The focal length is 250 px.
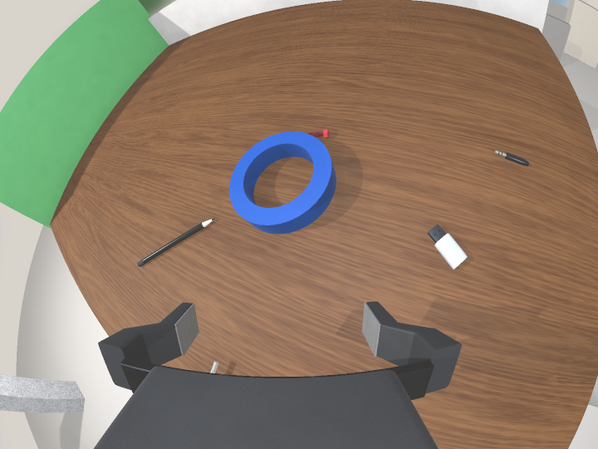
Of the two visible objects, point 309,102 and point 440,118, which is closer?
point 440,118

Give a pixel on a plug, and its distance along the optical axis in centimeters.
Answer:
(447, 246), 17.7 centimeters

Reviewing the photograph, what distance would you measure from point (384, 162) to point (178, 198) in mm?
266

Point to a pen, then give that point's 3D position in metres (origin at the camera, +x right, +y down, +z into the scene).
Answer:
[174,242], at (-0.152, 0.022, 0.277)

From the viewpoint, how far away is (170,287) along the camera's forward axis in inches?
10.33

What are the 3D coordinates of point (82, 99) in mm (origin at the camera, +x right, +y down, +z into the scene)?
(-755, -436, 545)

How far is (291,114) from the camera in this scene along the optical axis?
11.93 inches

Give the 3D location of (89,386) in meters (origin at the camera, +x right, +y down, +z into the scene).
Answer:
(-1.502, 1.157, 1.032)

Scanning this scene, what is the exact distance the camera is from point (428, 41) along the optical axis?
0.949 ft

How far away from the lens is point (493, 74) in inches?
9.03

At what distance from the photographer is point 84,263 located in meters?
0.361

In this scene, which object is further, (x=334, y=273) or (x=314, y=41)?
(x=314, y=41)

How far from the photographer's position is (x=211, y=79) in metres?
0.430

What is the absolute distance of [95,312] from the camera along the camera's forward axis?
300mm

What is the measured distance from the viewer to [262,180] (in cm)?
27.4

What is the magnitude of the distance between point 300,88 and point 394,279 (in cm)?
28.6

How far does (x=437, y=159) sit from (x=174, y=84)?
0.605 metres

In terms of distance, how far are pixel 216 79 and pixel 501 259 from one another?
21.22 inches

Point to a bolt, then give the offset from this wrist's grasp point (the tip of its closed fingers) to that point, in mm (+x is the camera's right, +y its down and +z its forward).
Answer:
(321, 134), offset (38, -163, 118)

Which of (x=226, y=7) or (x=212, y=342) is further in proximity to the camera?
(x=226, y=7)
